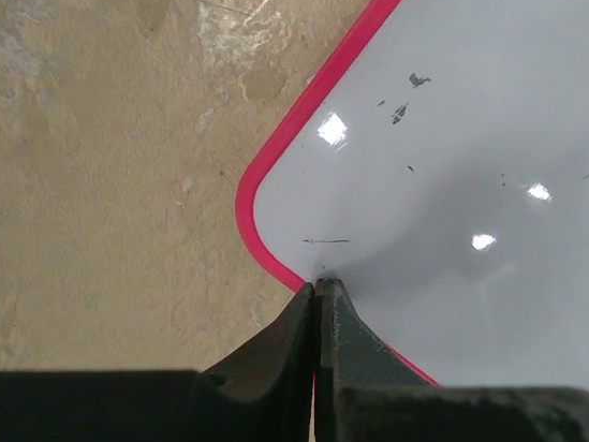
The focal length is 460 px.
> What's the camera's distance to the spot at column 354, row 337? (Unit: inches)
about 3.8 in
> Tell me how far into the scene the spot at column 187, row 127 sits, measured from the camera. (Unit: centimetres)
about 14.6 cm
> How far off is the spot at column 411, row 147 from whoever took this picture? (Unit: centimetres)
about 12.7 cm
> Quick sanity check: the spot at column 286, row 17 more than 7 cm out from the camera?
yes
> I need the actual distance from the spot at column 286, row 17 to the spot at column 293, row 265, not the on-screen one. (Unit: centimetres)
about 7.7 cm
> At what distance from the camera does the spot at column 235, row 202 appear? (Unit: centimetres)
about 15.3 cm
